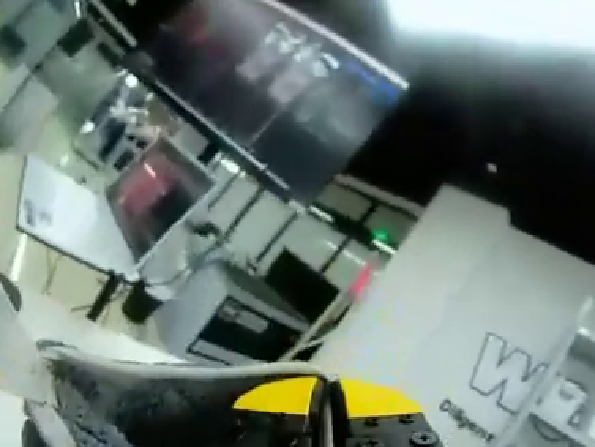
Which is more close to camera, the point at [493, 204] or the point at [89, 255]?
the point at [89, 255]

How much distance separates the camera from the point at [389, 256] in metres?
3.69 metres

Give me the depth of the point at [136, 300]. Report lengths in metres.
2.24 metres

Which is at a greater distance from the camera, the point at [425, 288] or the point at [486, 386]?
the point at [425, 288]

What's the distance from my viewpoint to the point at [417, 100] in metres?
2.51 metres

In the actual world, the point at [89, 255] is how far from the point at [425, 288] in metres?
2.58 metres

